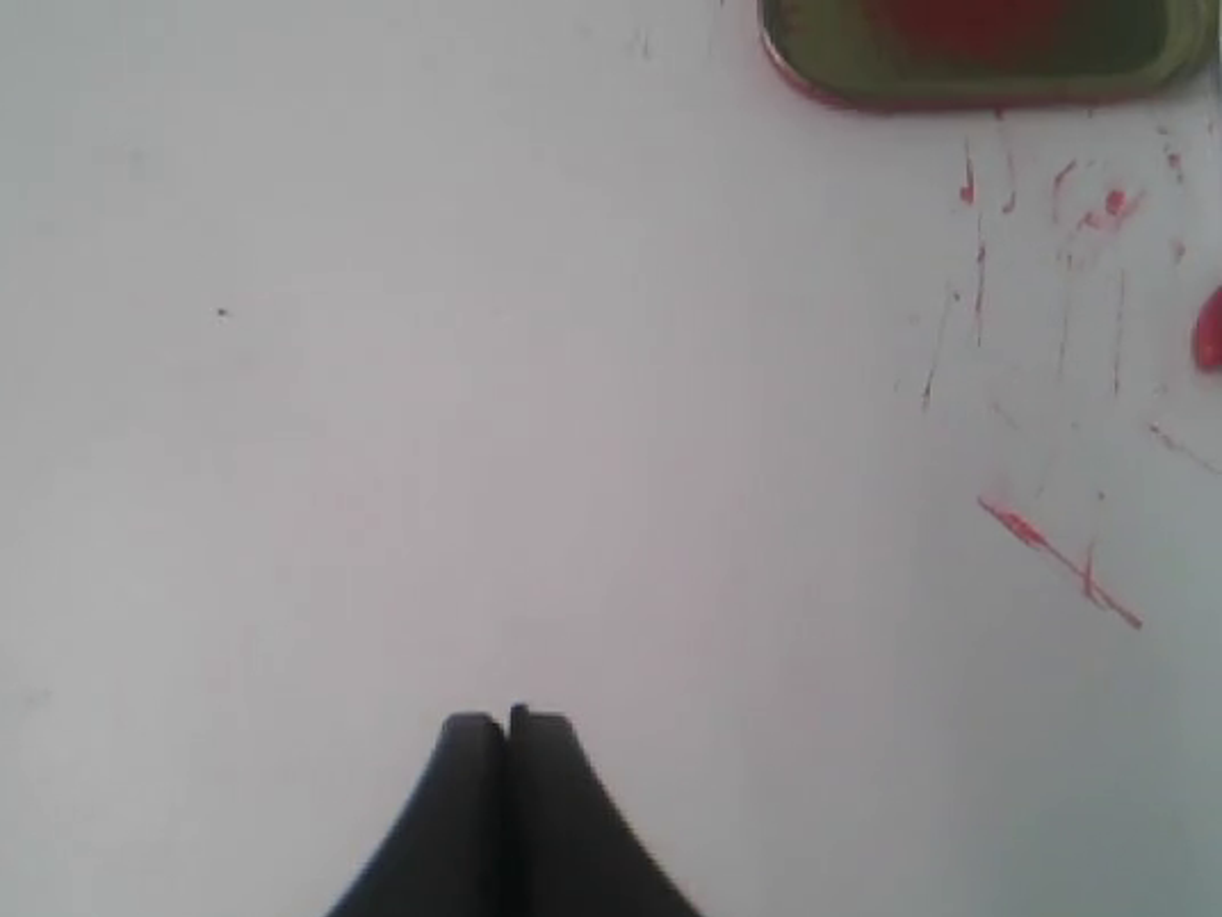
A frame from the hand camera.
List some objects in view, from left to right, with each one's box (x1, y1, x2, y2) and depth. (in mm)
1. green tray: [759, 0, 1217, 109]; 322 mm
2. red object: [1192, 290, 1222, 374]; 309 mm

